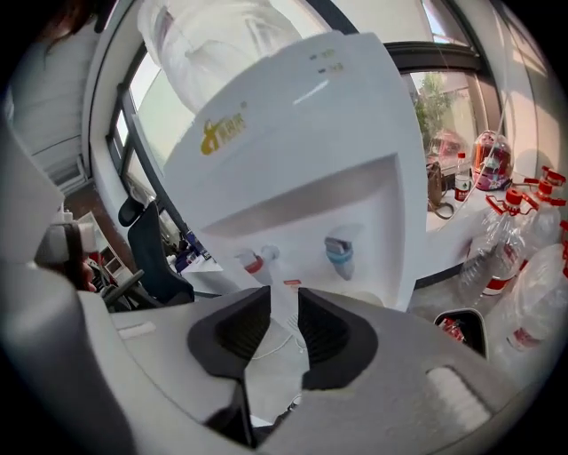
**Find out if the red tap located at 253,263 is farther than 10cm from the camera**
Yes

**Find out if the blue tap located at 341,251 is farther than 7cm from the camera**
Yes

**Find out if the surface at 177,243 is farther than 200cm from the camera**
No

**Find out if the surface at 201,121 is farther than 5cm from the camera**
Yes

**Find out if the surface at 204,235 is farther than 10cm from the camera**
Yes

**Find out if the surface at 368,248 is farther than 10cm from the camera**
Yes

